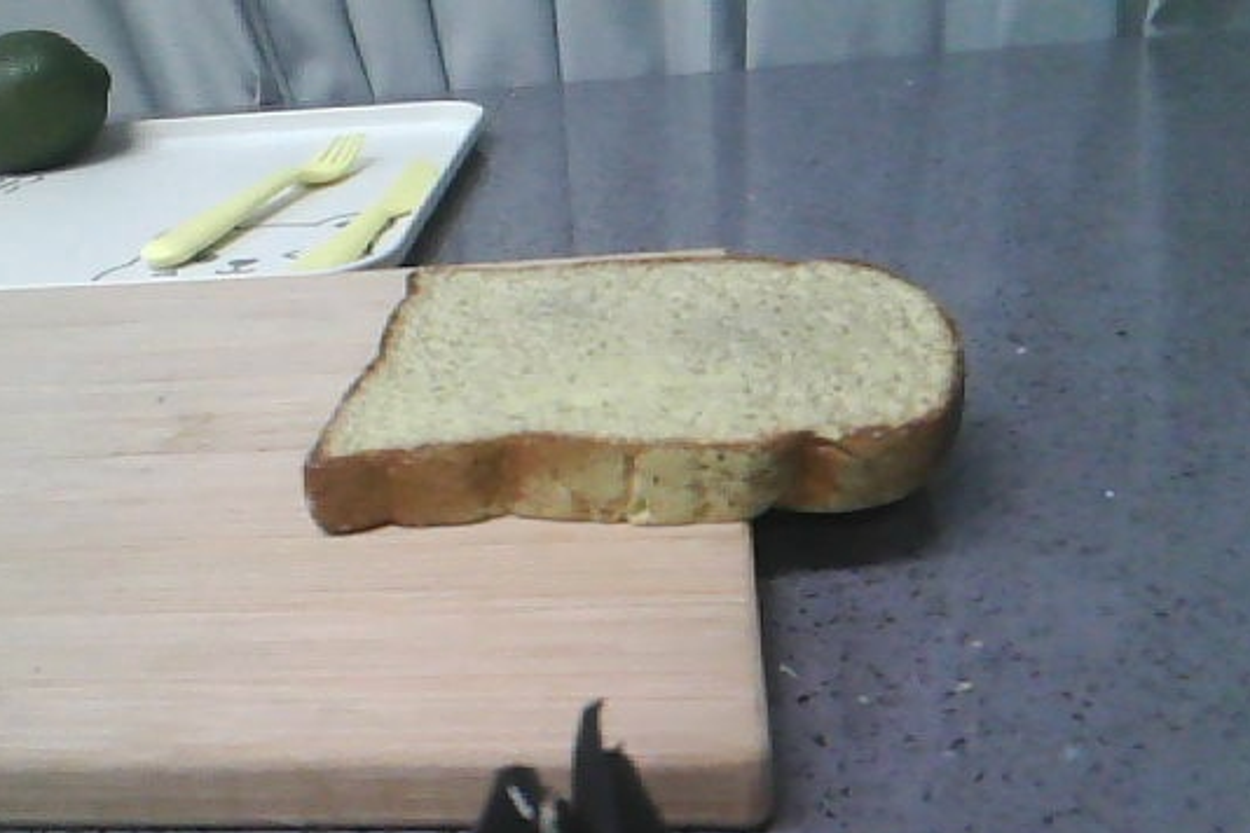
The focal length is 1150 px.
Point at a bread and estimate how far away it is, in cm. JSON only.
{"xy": [658, 387], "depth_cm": 25.8}
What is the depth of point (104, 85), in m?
0.614
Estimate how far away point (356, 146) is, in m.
0.573
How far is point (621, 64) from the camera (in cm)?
70.4
